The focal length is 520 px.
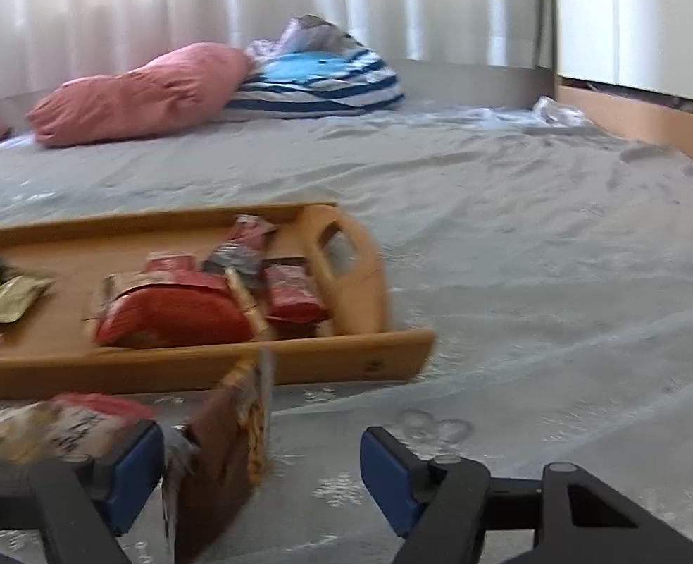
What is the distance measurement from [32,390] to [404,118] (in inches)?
44.68

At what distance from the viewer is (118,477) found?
0.274 ft

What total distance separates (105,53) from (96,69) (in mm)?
62

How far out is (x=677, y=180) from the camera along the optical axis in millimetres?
720

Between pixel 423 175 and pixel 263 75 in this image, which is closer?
pixel 423 175

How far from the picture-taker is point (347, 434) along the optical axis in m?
0.215

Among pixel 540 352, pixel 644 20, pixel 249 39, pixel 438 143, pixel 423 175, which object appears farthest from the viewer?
pixel 249 39

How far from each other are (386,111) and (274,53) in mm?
363

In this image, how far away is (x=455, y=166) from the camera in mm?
735

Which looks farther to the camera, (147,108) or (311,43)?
(311,43)

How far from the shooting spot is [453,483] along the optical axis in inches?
3.33

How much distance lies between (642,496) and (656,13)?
125.7 centimetres

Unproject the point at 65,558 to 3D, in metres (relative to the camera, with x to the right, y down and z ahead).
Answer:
(-0.035, 0.036, 0.054)

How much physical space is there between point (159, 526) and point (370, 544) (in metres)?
0.069

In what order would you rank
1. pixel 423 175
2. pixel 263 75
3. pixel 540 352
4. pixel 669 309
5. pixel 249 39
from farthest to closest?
pixel 249 39, pixel 263 75, pixel 423 175, pixel 669 309, pixel 540 352

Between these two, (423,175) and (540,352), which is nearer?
(540,352)

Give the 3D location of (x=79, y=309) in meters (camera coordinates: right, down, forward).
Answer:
(-0.167, 0.016, 0.302)

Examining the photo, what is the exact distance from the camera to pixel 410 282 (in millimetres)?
355

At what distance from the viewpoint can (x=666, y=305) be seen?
0.329 metres

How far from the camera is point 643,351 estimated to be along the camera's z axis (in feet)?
0.894

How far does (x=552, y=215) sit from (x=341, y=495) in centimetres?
42.9

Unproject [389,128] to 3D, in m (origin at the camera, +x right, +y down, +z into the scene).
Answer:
(0.096, -0.317, 1.066)

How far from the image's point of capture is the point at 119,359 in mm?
219
